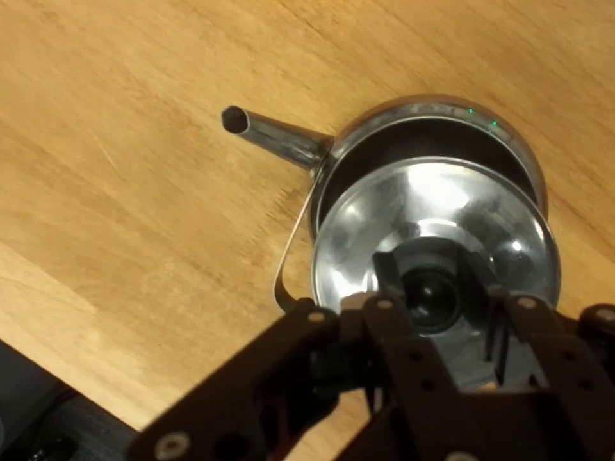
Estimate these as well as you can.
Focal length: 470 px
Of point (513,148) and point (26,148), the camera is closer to point (513,148).
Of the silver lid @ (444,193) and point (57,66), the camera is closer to the silver lid @ (444,193).
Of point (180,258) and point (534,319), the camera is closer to point (534,319).
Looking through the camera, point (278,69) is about 0.27 m away.
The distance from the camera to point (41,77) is 0.30 m.
